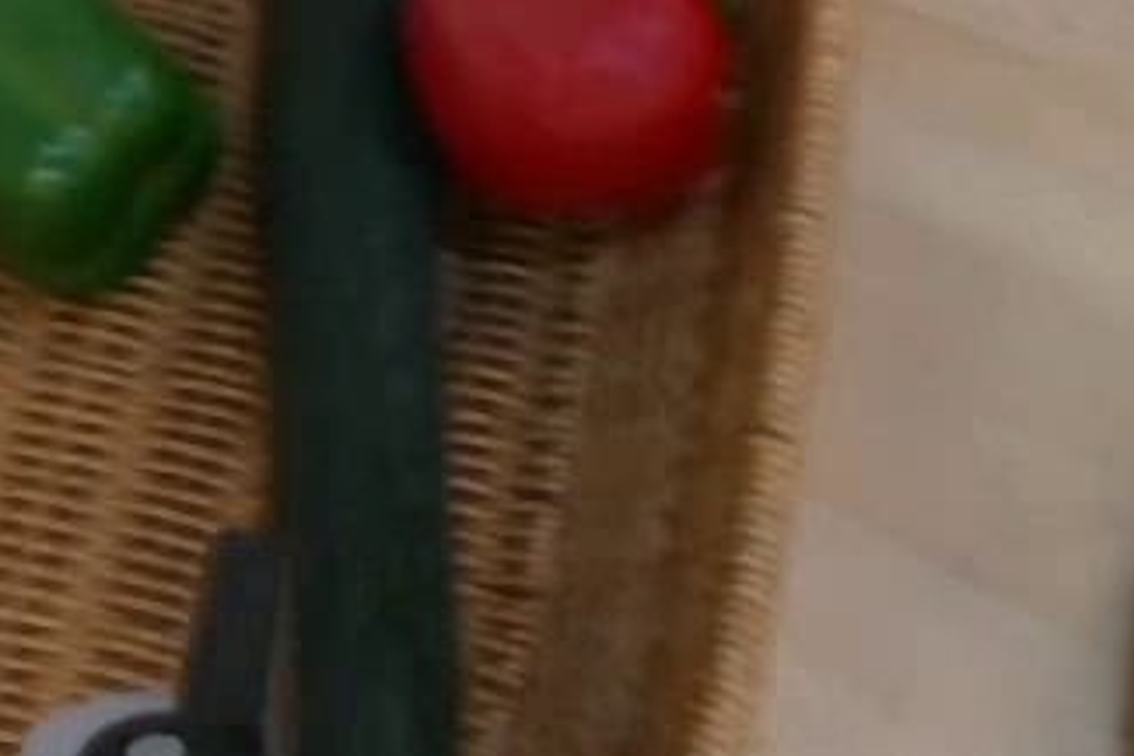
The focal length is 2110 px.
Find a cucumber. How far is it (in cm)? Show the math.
Pixel: (344, 152)
Edge pixels: (267, 288), (435, 284)
Size in the image = √((435 - 267)² + (288 - 284)²) = 168 px
Actual size ≈ 3.4 cm
Distance from the camera = focal length · actual size / size in the image = 2110 · 3.4 / 168 = 42.7 cm
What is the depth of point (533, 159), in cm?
42.6
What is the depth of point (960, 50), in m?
0.488
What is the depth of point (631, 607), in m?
0.416
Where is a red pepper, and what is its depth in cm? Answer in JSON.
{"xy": [561, 29], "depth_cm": 42.0}
